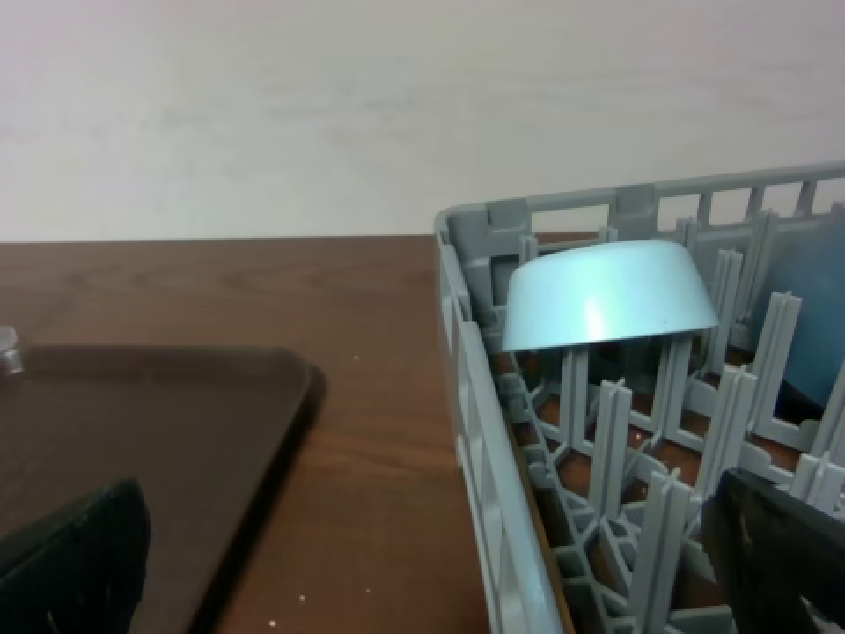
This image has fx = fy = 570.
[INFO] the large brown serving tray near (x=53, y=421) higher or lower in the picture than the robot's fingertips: higher
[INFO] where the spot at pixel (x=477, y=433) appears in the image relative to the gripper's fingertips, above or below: above
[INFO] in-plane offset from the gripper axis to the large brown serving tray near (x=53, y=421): 0.264 m left, 0.169 m down
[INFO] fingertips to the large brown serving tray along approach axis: 0.266 m
